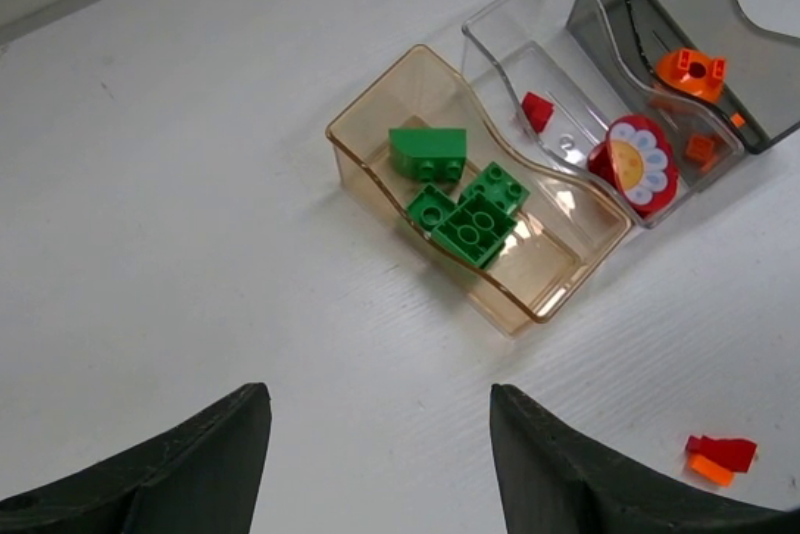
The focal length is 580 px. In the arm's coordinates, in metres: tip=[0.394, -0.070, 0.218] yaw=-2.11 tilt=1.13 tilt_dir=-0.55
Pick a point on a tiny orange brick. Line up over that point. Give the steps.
Tiny orange brick: pixel (703, 465)
Going straight down, the gripper lands at: (384, 443)
Gap right in the picture: about 0.190 m
Gap up in the picture: about -0.016 m
Picture right, in the arm's axes = (cos(yaw), sin(yaw)) = (cos(-2.11), sin(-2.11)) = (-0.513, -0.858)
Picture up, in the arm's axes = (-sin(yaw), cos(yaw)) = (0.858, -0.513)
Move = gap right * picture right + gap up * picture up = 0.190 * (-0.513, -0.858) + (-0.016) * (0.858, -0.513) = (-0.111, -0.155) m
Target = tip + move = (0.394, -0.070) + (-0.111, -0.155) = (0.283, -0.225) m
Distance to move = sqrt((-0.111)^2 + (-0.155)^2) = 0.191 m
Lined up to begin with (within 0.02 m)? 0.191 >= 0.02, so no
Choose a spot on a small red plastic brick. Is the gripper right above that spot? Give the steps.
Small red plastic brick: pixel (538, 109)
Going straight down, the gripper lands at: (384, 443)
Gap right in the picture: about 0.101 m
Gap up in the picture: about 0.211 m
Picture right, in the arm's axes = (cos(yaw), sin(yaw)) = (cos(-2.11), sin(-2.11)) = (-0.513, -0.858)
Picture up, in the arm's axes = (-sin(yaw), cos(yaw)) = (0.858, -0.513)
Move = gap right * picture right + gap up * picture up = 0.101 * (-0.513, -0.858) + 0.211 * (0.858, -0.513) = (0.129, -0.195) m
Target = tip + move = (0.394, -0.070) + (0.129, -0.195) = (0.523, -0.265) m
Distance to move = sqrt(0.129^2 + (-0.195)^2) = 0.234 m
Lined up (within 0.02 m)? 0.234 >= 0.02, so no
